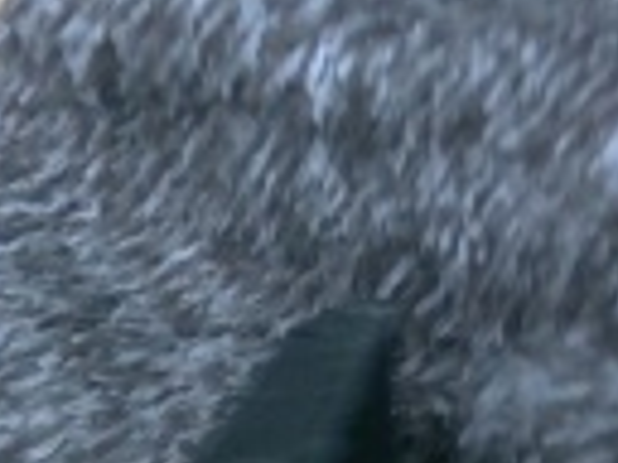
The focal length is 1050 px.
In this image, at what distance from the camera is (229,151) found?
0.345 feet

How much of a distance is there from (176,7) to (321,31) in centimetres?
1.4

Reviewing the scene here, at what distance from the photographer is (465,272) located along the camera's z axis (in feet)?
0.309

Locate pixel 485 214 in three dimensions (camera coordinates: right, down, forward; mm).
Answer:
(16, -2, 93)

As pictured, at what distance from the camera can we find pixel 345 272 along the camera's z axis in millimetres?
100

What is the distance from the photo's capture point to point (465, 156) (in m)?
0.095

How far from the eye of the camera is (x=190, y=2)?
103mm

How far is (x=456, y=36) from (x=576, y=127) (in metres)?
0.014

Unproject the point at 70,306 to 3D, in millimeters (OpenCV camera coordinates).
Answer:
(-21, 7, 105)

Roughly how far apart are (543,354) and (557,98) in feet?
0.075

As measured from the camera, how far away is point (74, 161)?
0.370 feet

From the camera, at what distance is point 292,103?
101mm

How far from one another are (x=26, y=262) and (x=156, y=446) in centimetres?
2.5

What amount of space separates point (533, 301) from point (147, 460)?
1.40 inches

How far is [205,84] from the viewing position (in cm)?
10.4

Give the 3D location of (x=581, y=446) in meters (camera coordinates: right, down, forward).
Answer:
(0.022, 0.018, 0.084)

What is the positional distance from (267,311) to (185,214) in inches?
0.51

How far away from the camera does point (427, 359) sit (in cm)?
9.6
